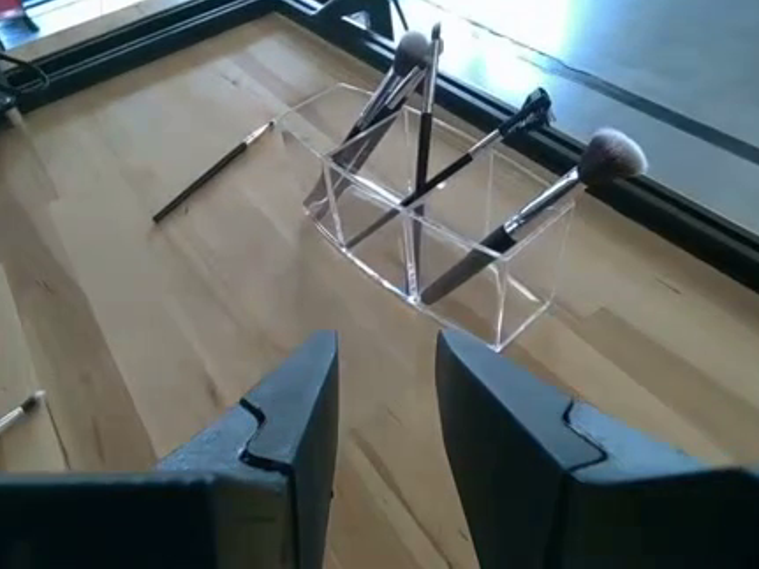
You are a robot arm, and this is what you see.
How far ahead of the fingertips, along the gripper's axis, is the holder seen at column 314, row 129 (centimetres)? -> 40.5 cm along the approach axis.
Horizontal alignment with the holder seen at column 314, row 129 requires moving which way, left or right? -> The answer is left.
